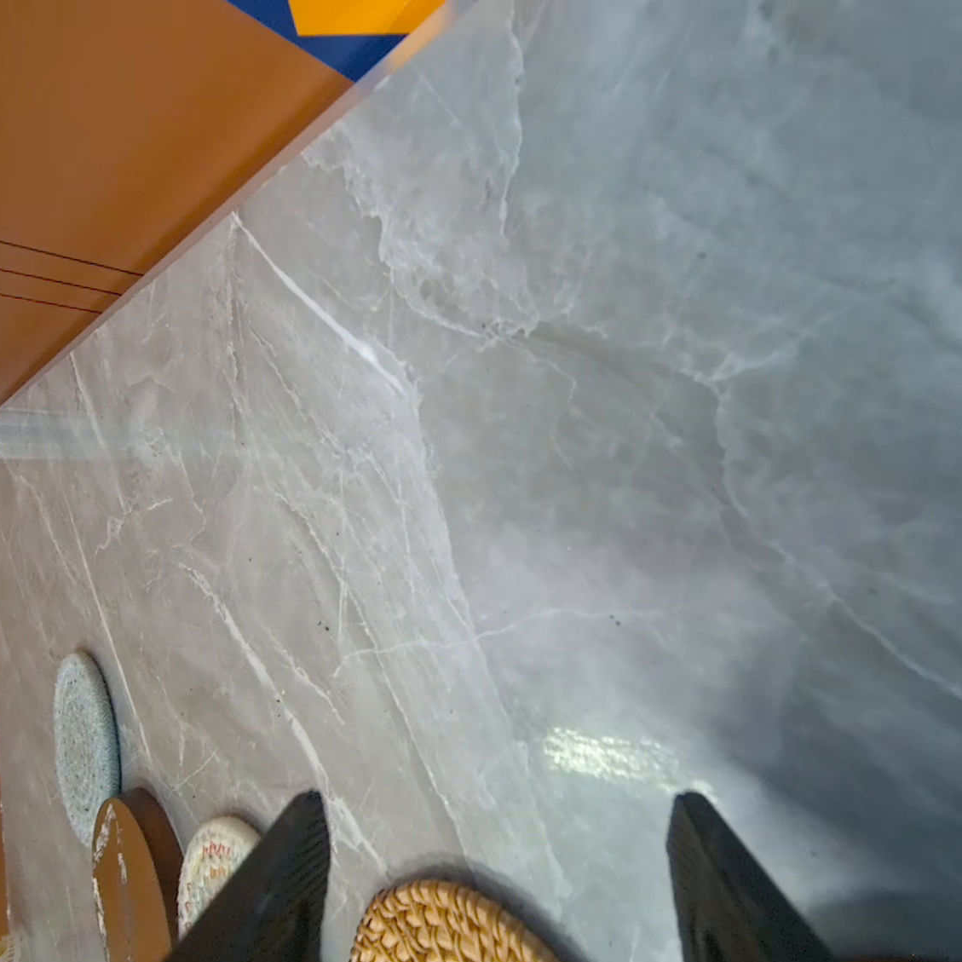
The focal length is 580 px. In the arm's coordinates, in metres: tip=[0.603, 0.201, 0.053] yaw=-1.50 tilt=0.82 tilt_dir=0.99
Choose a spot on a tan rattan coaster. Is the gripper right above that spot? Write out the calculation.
Tan rattan coaster: at (444, 956)
Going straight down, the gripper lands at: (606, 749)
Offset right in the picture ≈ -0.044 m
Offset up in the picture ≈ -0.061 m
Picture right, in the arm's axes = (cos(yaw), sin(yaw)) = (cos(-1.50), sin(-1.50)) = (0.071, -0.997)
Picture up, in the arm's axes = (-sin(yaw), cos(yaw)) = (0.997, 0.071)
Move = offset right × picture right + offset up × picture up = -0.044 × (0.071, -0.997) + (-0.061) × (0.997, 0.071) = (-0.064, 0.040) m
New position = tip + move = (0.603, 0.201) + (-0.064, 0.040) = (0.539, 0.241) m
Distance to move = √((-0.064)² + 0.040²) = 0.075 m
Lined up (within 0.02 m)? 0.075 ≥ 0.02, so no
